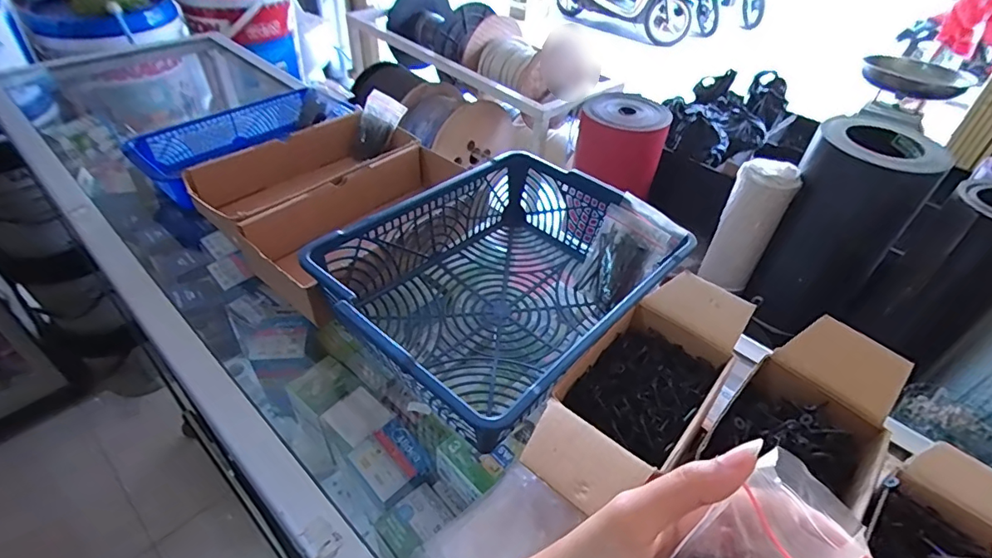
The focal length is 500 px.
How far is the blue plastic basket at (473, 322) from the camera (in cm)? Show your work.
Endpoints: (421, 399), (630, 192)
Real size ≈ 27.5 cm
Apparent size = √((630 − 421)² + (399 − 192)²) = 294 px
Depth = focal length × real size ÷ apparent size = 500 × 27.5 ÷ 294 = 46.8 cm
